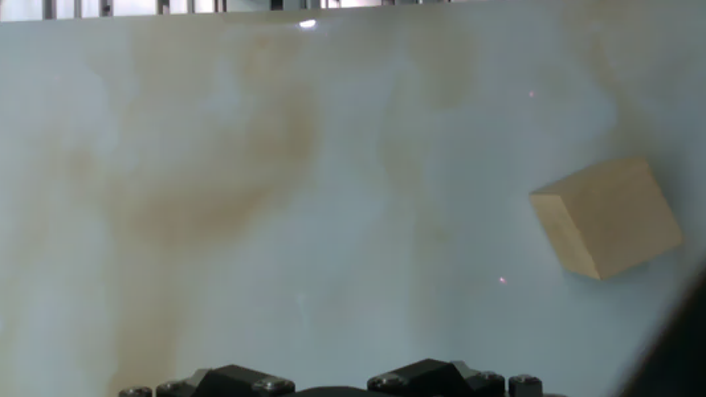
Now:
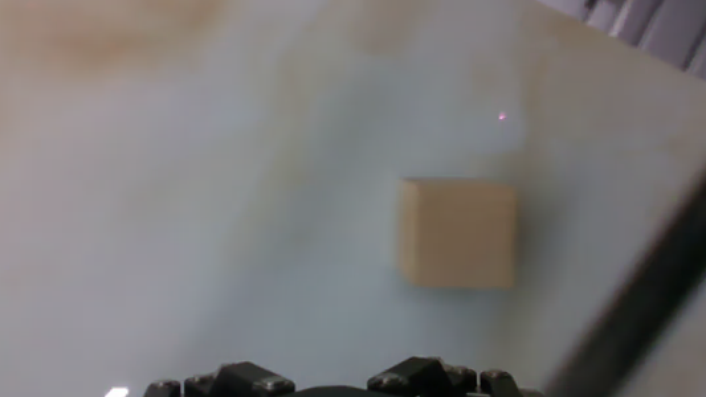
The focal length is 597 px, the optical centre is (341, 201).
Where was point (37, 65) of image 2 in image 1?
[274, 201]
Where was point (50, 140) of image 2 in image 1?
[305, 251]
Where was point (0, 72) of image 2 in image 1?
[249, 217]
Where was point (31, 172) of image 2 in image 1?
[300, 280]
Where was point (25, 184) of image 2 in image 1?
[300, 290]
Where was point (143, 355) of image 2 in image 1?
hidden
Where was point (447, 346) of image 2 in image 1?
[657, 274]
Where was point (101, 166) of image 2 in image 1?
[348, 253]
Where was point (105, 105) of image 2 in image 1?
[333, 208]
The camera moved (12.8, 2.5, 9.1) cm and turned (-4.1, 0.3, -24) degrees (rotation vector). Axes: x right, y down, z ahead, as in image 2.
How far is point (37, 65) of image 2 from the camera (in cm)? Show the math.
Match in image 1: (274, 201)
Lens distortion: small
With the camera's turn undone = (274, 201) rotated by (4.1, -0.3, 24) degrees = (285, 131)
Shift in x = 285 − 37 = 248 px
Pixels from centre = 285 − 341 = -56 px
Depth = (focal length × move right − pixels from centre × move ahead) ÷ shift = (597 × 12.8 − (-56) × 9.1) ÷ 248 = (7641.6 − (-509.6)) ÷ 248 = 8151.2 ÷ 248 = 32.9 cm
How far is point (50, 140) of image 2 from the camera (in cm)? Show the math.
Match in image 1: (305, 251)
Lens distortion: small
With the camera's turn undone = (305, 251) rotated by (4.1, -0.3, 24) degrees = (294, 190)
Shift in x = 294 − 50 = 244 px
Pixels from centre = 294 − 341 = -47 px
Depth = (focal length × move right − pixels from centre × move ahead) ÷ shift = (597 × 12.8 − (-47) × 9.1) ÷ 244 = (7641.6 − (-427.7)) ÷ 244 = 8069.3 ÷ 244 = 33.1 cm
